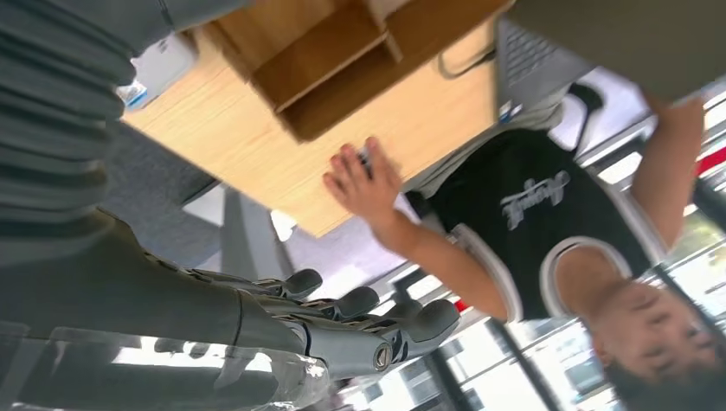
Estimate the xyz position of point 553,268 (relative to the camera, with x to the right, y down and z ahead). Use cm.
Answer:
(41.5, 13.8, 80.8)

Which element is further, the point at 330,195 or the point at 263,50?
the point at 330,195

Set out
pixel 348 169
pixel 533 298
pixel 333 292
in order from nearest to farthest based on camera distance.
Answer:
1. pixel 348 169
2. pixel 533 298
3. pixel 333 292

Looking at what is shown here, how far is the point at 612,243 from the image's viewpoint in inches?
30.92

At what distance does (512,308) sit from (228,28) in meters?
0.786

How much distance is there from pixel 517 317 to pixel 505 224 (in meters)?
0.213

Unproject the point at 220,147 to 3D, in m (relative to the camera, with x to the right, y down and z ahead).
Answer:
(-0.167, -0.068, 0.435)

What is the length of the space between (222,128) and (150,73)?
0.118 metres

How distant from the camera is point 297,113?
290 mm

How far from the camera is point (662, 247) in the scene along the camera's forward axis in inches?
30.28

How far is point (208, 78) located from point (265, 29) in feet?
0.366

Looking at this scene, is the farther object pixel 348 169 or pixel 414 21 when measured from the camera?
pixel 348 169

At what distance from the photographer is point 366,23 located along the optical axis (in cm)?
26.4

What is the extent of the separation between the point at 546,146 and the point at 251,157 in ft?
2.426

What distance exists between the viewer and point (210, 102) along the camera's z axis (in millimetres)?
380

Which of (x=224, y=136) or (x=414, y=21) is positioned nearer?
(x=414, y=21)

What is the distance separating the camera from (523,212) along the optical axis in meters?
0.871

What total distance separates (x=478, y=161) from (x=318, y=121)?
764mm

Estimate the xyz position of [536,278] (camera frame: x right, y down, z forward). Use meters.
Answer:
(0.381, 0.160, 0.816)

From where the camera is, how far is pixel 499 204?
89.9cm

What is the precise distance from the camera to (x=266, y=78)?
0.283 meters

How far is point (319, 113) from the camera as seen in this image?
0.283m

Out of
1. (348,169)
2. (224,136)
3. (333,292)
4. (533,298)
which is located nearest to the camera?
(224,136)
